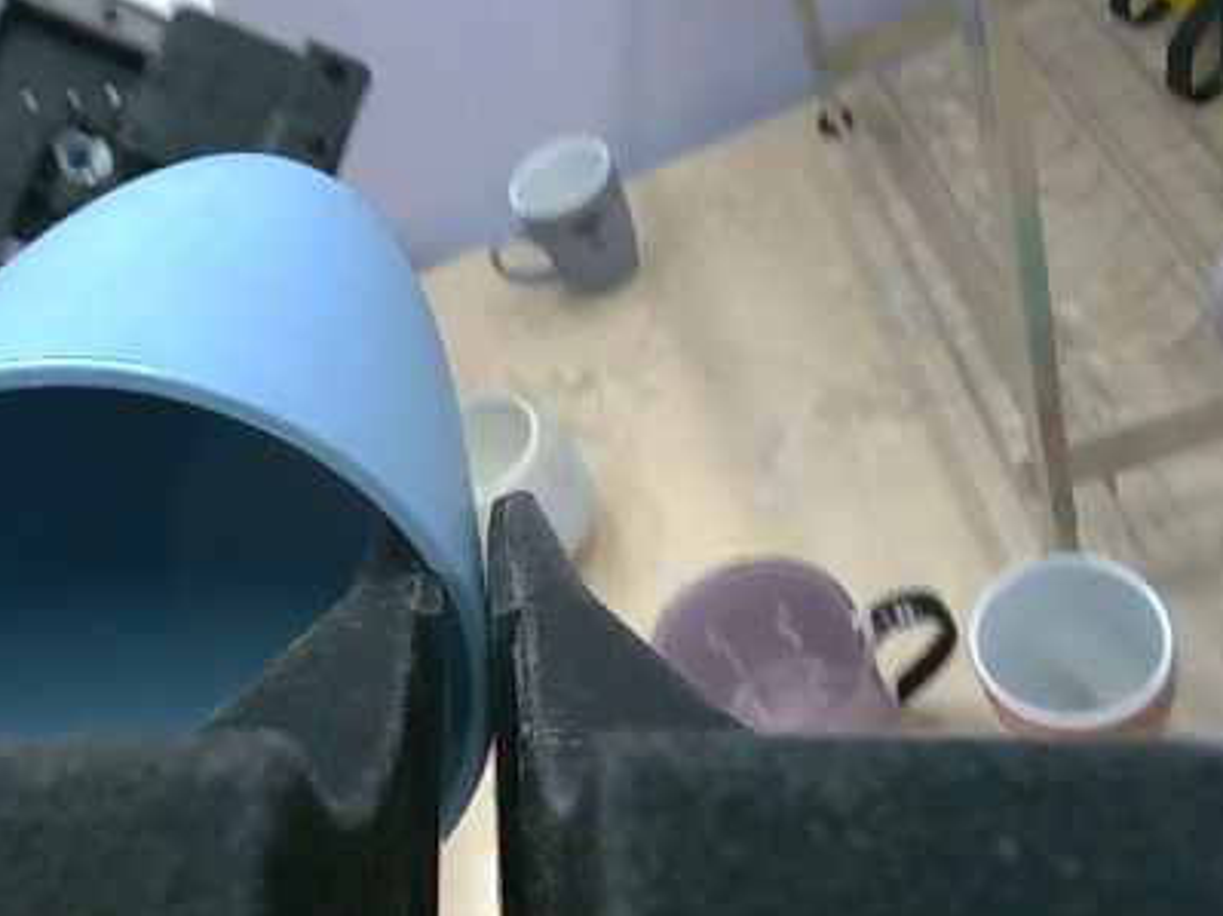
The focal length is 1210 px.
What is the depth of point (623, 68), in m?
0.87
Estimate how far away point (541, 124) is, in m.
0.89
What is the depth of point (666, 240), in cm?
82.2
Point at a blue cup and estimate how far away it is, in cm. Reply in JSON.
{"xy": [136, 464], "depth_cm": 17.9}
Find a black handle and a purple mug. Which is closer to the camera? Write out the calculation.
Black handle: pixel (911, 608), depth ≈ 48.3 cm
Purple mug: pixel (770, 638), depth ≈ 54.1 cm
Compare the depths: 48.3 < 54.1
Closer: black handle
